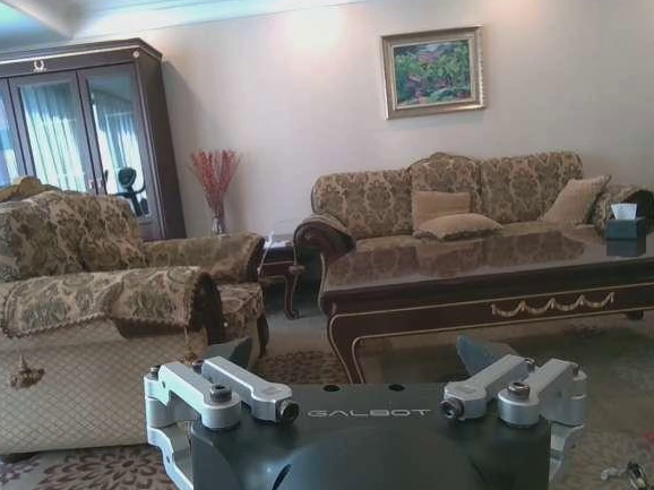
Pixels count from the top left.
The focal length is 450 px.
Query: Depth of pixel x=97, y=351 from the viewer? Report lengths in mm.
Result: 1534 millimeters
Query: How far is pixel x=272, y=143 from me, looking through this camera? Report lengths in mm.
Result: 3739 millimeters
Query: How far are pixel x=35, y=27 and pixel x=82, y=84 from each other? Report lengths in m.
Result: 0.633 meters
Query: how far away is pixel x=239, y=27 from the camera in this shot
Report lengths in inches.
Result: 142.8 inches
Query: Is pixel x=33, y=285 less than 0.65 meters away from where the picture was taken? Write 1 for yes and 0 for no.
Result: 0
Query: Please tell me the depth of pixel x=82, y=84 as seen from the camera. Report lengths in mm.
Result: 3312 millimeters
